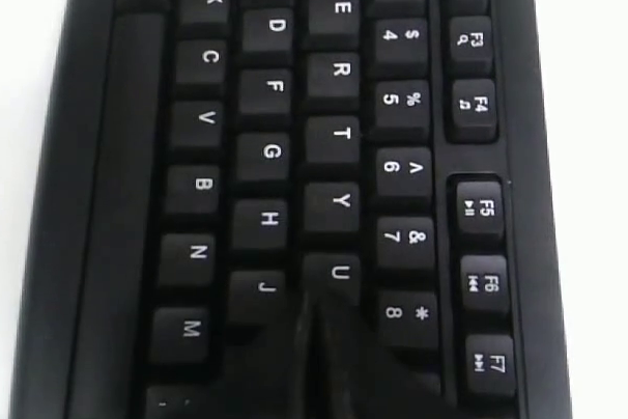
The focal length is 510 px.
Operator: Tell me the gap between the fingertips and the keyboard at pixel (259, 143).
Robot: 5.8 centimeters
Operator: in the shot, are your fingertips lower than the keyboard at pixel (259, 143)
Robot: yes
